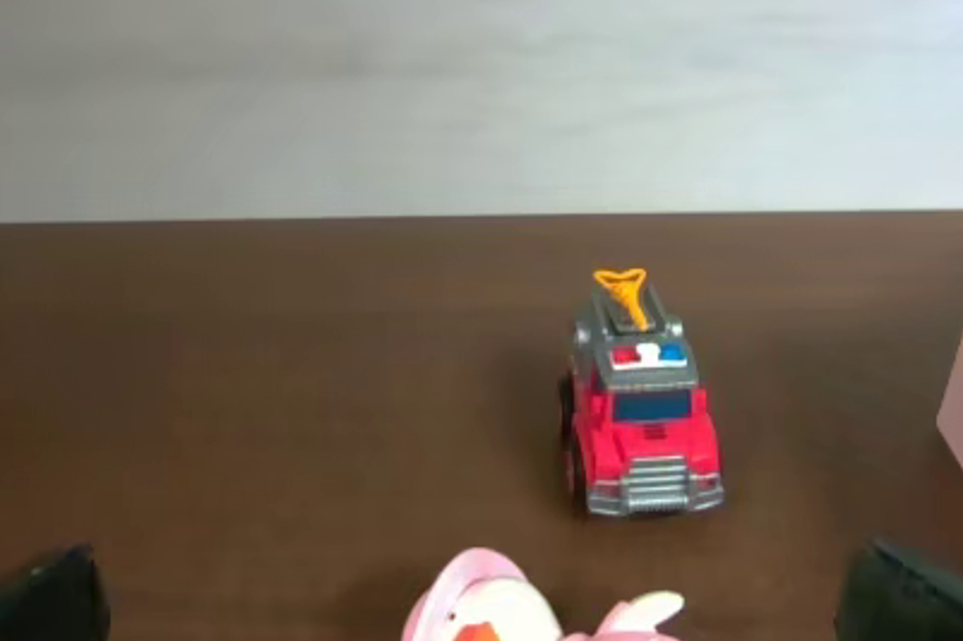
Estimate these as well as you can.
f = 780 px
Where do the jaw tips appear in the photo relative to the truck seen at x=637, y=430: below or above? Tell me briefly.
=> In the photo, the jaw tips are below the truck seen at x=637, y=430.
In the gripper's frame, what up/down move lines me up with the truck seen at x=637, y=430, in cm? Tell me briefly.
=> You'd move 11.7 centimetres down.
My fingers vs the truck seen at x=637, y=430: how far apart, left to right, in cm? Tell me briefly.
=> Close to 6.7 centimetres right.
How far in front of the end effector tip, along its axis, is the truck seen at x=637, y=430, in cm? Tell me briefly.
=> 20.0 centimetres along the approach axis.
